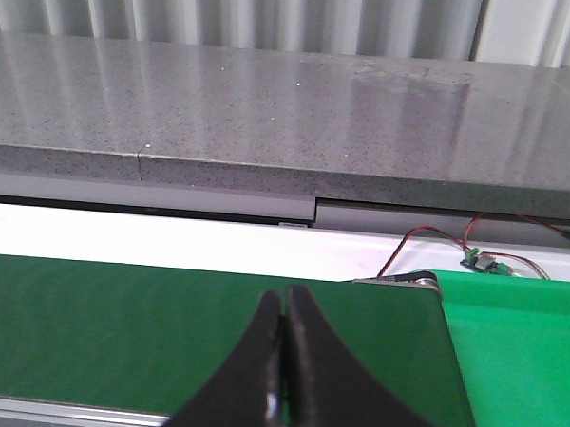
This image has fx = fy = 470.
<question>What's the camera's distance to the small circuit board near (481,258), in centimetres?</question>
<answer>about 56.2 centimetres</answer>
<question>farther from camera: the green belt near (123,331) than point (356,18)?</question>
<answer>no</answer>
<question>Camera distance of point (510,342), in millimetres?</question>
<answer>about 464 millimetres</answer>
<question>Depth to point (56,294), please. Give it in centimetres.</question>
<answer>about 40.1 centimetres</answer>
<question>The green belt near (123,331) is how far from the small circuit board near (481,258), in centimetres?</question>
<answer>about 40.8 centimetres</answer>
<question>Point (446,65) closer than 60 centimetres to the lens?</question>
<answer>no</answer>
